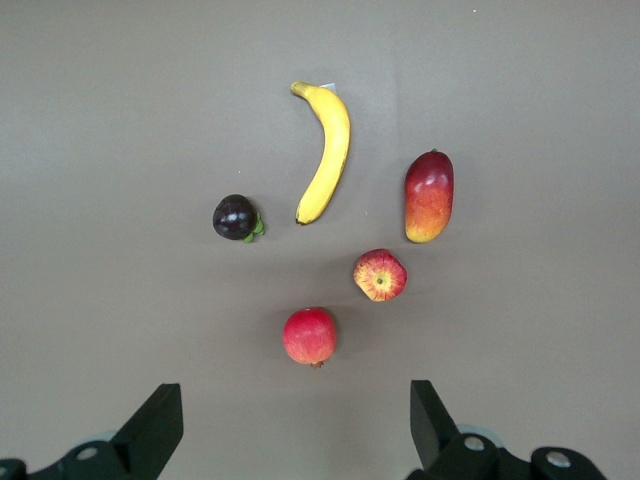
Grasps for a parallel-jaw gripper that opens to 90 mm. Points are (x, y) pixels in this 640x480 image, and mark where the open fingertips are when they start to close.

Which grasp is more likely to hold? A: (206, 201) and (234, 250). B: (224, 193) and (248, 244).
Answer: B

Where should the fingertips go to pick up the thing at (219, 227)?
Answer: [[223, 190], [251, 246]]

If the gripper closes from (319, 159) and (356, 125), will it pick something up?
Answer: No

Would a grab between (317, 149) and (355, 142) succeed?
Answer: Yes

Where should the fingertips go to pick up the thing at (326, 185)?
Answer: [[315, 154], [355, 152]]

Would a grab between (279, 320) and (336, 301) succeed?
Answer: No

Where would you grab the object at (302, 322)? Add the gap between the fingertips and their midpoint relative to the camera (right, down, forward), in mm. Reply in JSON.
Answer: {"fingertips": [[279, 328], [340, 341]], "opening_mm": 90, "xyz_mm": [-19, 130, 558]}

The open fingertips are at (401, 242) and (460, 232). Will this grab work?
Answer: No

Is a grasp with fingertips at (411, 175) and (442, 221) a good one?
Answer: No

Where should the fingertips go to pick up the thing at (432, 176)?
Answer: [[396, 197], [457, 196]]

